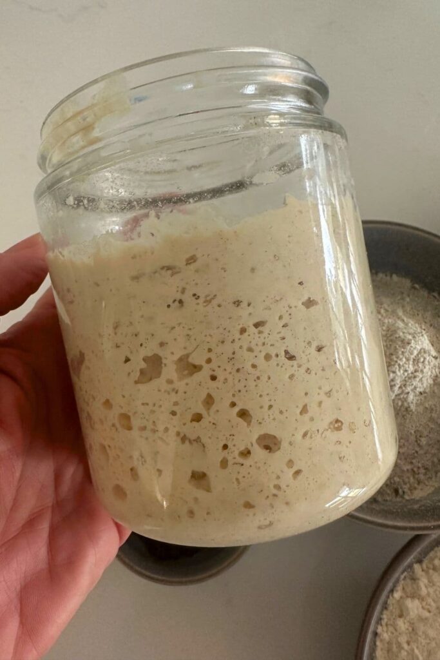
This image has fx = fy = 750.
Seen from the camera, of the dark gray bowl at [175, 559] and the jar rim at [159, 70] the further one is the dark gray bowl.
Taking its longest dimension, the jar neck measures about 77 mm.
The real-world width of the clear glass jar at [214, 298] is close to 83 mm.
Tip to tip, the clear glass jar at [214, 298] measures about 131 mm.
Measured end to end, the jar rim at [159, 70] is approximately 75 mm.
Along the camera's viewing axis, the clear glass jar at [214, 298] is 191 mm out.
